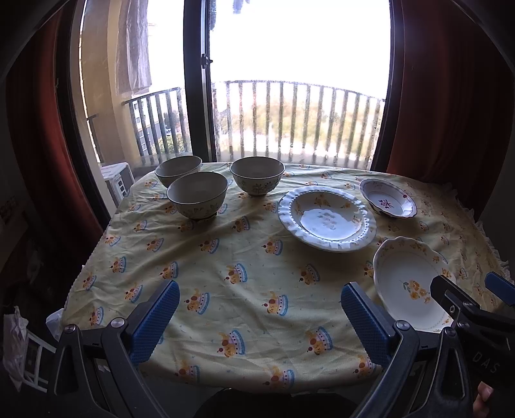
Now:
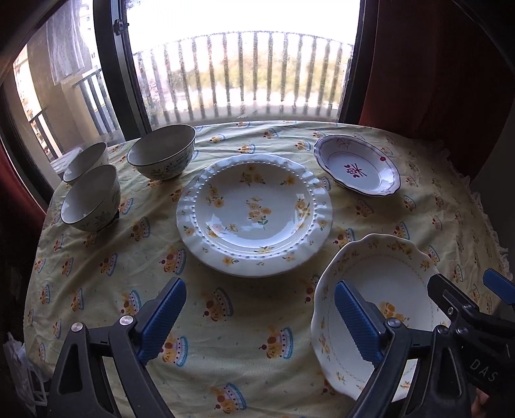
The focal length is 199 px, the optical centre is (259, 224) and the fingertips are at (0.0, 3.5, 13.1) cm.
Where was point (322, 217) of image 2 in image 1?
[370, 225]
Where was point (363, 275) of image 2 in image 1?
[396, 262]
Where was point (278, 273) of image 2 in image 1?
[350, 251]
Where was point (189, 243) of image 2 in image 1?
[293, 231]
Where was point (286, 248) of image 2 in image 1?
[353, 239]
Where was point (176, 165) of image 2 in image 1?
[272, 184]
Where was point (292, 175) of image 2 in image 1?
[348, 202]
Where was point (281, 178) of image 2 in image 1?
[341, 204]
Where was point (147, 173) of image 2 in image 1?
[248, 186]
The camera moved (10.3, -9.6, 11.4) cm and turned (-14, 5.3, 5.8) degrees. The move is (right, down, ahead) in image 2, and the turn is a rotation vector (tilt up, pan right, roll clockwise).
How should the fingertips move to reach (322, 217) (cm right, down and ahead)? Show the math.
Same point in image 1: (370, 225)
Lens distortion: large, but it has little effect on this depth
With the camera's turn undone = (370, 225) rotated by (14, -5.3, -5.8) degrees = (347, 166)
Parallax in y = 166 - 217 = -51 px
Pixels from centre = 166 - 224 = -58 px
Depth = (focal length * move down - pixels from centre * move ahead) / parallax = (199 * (-9.6) - (-58) * 11.4) / (-51) = (-1910.4 - (-661.2)) / (-51) = -1249.2 / (-51) = 24.5 cm
Right of the camera: about 8.0 cm
Down from the camera: about -0.9 cm
Offset = (right, down, depth) - fingertips = (8.0, -0.9, 24.5) - (0.0, 3.5, 13.1) = (8.0, -4.4, 11.4) cm
If I closed now, would that point be between the fingertips? no
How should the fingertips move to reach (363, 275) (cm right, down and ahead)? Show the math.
Same point in image 1: (396, 262)
Lens distortion: large, but it has little effect on this depth
With the camera's turn undone = (396, 262) rotated by (14, -5.3, -5.8) degrees = (370, 200)
Parallax in y = 200 - 275 = -75 px
Pixels from centre = 200 - 224 = -24 px
Depth = (focal length * move down - pixels from centre * move ahead) / parallax = (199 * (-9.6) - (-24) * 11.4) / (-75) = (-1910.4 - (-273.6)) / (-75) = -1636.8 / (-75) = 21.8 cm
Right of the camera: about 12.9 cm
Down from the camera: about 6.4 cm
Offset = (right, down, depth) - fingertips = (12.9, 6.4, 21.8) - (0.0, 3.5, 13.1) = (12.9, 2.9, 8.7) cm
If I closed now, would that point be between the fingertips? no
